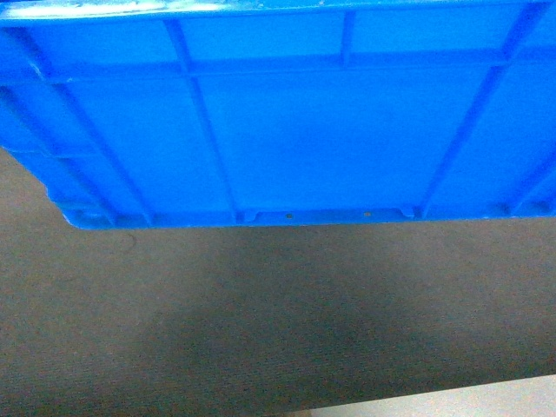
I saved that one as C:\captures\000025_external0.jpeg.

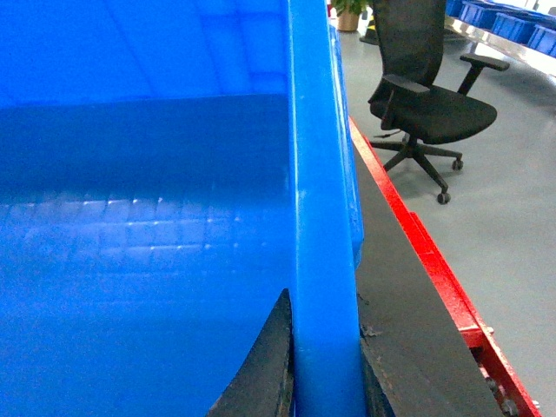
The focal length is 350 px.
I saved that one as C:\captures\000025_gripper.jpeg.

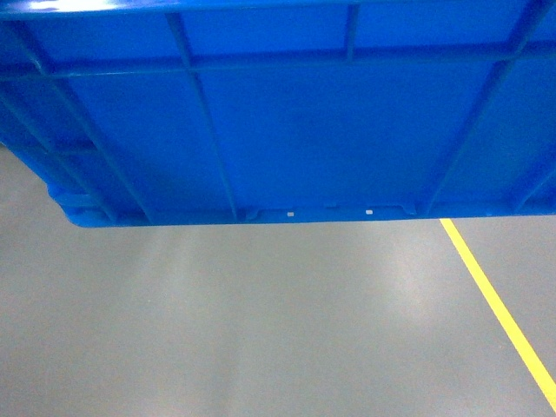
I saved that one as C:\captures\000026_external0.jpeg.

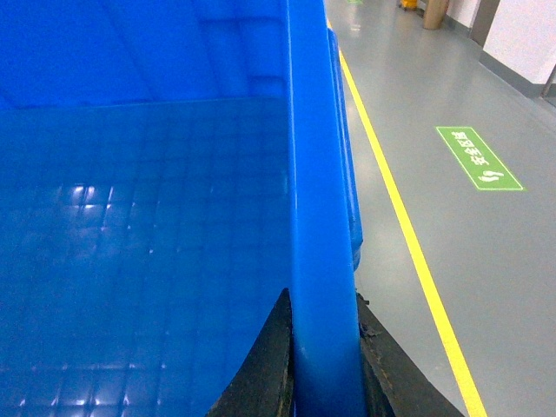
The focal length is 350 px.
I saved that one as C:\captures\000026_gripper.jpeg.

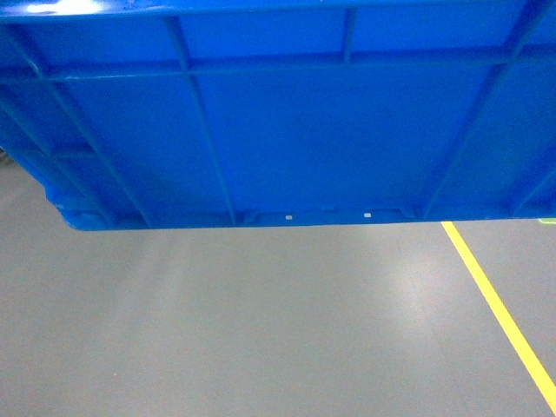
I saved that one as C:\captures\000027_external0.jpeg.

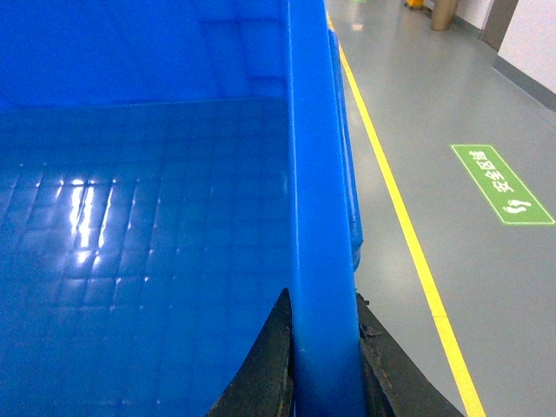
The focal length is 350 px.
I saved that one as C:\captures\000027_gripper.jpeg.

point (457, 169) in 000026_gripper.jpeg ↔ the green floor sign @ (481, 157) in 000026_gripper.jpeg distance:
0.235 metres
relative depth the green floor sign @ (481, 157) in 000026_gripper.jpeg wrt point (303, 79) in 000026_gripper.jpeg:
2.049 metres
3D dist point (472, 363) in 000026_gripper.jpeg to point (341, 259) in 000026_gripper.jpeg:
1.347 metres
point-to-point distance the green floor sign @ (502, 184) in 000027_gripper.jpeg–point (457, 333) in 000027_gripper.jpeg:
1.055 metres
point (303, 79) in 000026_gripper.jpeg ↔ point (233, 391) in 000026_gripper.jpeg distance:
0.093 metres
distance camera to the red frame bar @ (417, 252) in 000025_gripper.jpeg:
0.528 metres
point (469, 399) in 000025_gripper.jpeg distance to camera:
0.365 metres
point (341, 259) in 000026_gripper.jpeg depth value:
0.086 metres
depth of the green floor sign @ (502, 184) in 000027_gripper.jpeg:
1.905 metres
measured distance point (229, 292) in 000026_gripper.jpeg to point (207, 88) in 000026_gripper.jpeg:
0.176 metres
